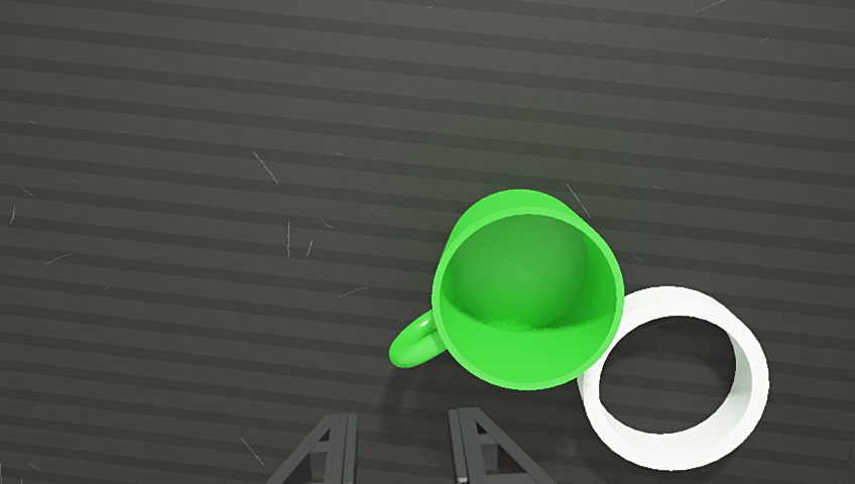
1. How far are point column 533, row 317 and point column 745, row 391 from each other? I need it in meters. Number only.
0.113
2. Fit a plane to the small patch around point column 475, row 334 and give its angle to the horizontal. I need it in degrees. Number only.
87
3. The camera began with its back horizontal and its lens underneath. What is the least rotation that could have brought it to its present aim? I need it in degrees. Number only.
13
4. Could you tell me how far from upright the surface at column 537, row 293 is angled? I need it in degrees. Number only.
90
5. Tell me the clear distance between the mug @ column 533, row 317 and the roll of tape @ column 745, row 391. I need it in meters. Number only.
0.012
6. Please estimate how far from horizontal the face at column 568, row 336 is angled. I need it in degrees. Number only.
87
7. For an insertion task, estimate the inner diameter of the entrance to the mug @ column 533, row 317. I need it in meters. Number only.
0.076
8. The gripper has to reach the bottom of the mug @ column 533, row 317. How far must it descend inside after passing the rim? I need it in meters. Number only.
0.064
